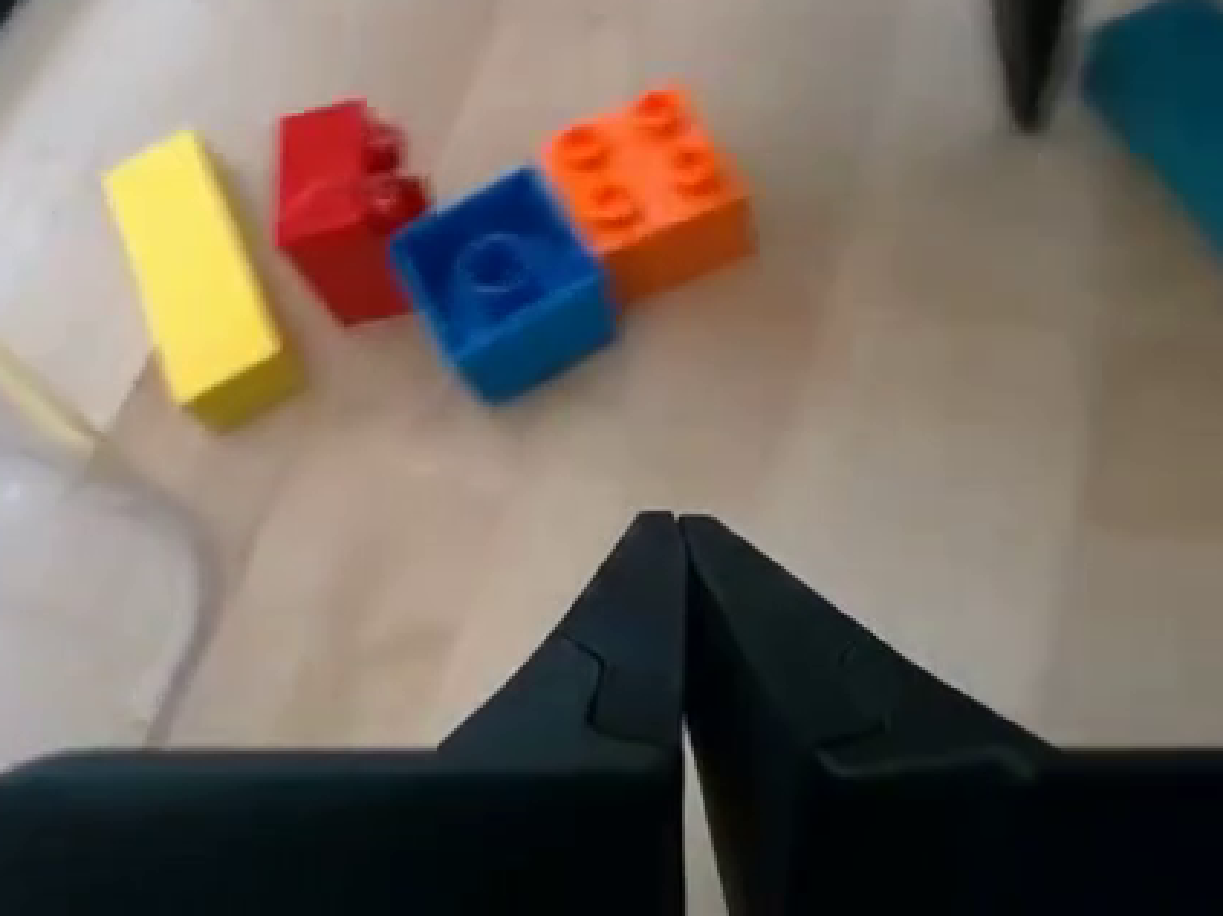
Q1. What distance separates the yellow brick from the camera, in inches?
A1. Approx. 7.4 inches.

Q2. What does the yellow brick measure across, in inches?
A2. Approx. 1.0 inches.

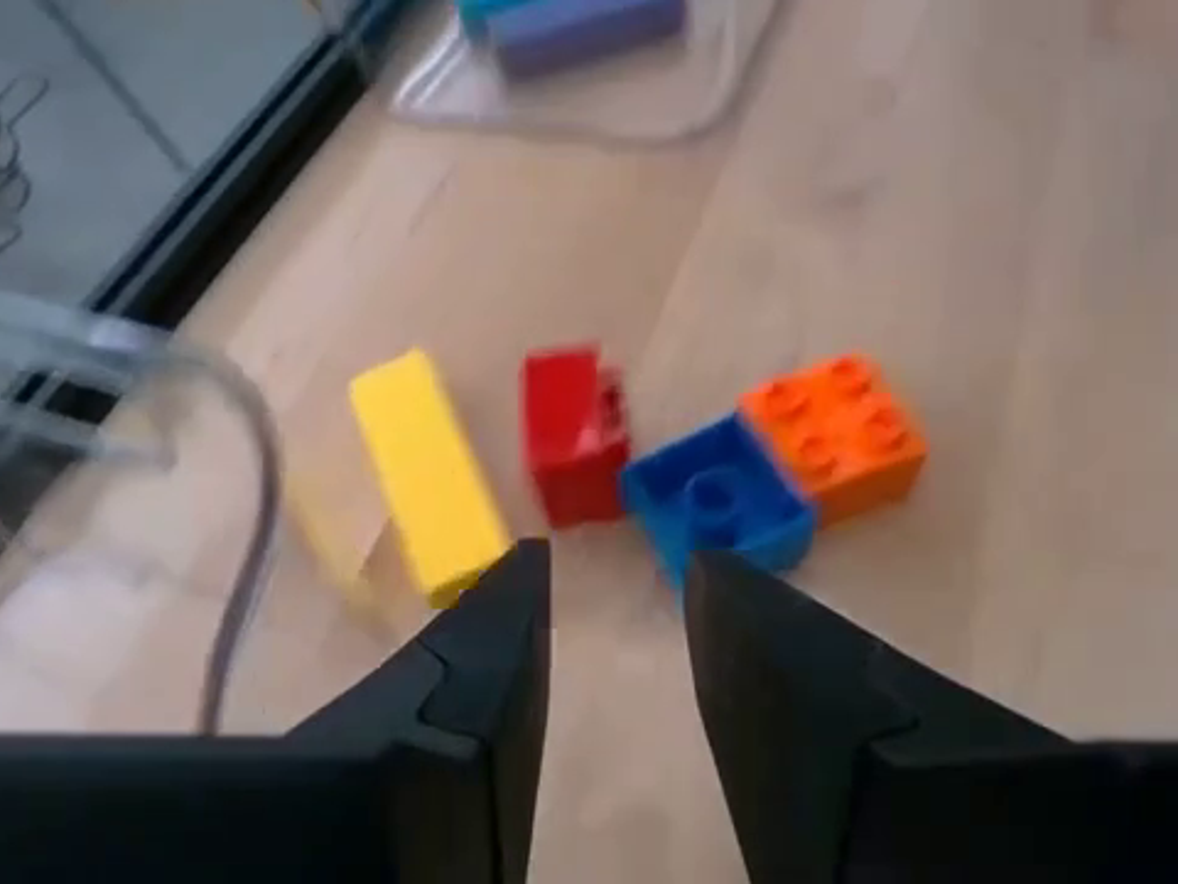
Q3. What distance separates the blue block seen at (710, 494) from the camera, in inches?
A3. Approx. 7.0 inches.

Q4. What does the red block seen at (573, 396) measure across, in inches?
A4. Approx. 0.9 inches.

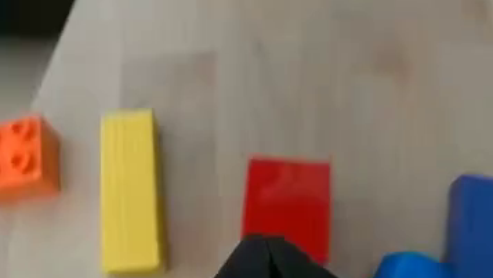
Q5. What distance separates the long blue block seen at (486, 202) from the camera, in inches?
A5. Approx. 6.7 inches.

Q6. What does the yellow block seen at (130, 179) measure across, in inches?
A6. Approx. 1.0 inches.

